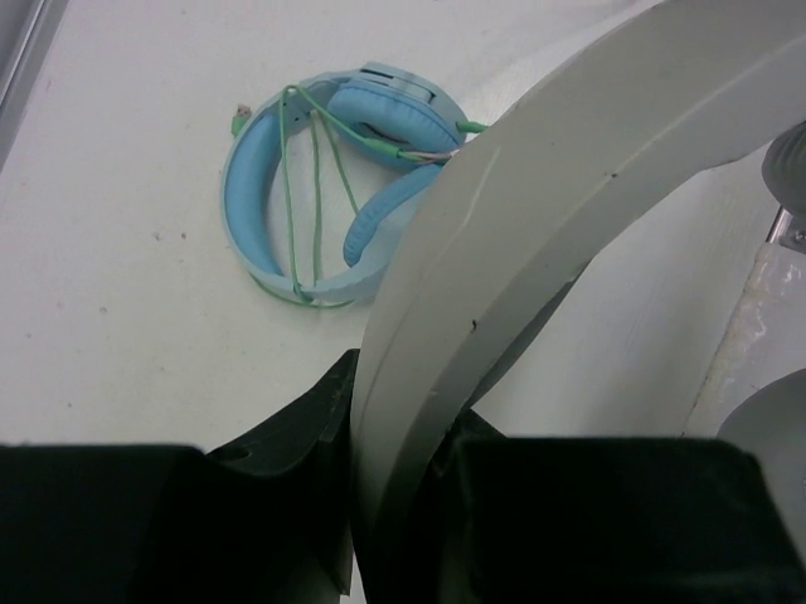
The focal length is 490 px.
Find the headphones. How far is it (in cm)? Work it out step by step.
Location: (391, 112)
Edge pixels: (261, 285), (397, 69)
Span in the image = √((397 - 261)² + (285 - 69)²) = 255 px
True span ≈ 19.5 cm
Distance from the camera = focal length · true span / span in the image = 490 · 19.5 / 255 = 37.5 cm
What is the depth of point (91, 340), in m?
0.47
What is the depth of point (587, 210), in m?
0.07
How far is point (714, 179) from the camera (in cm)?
43.0
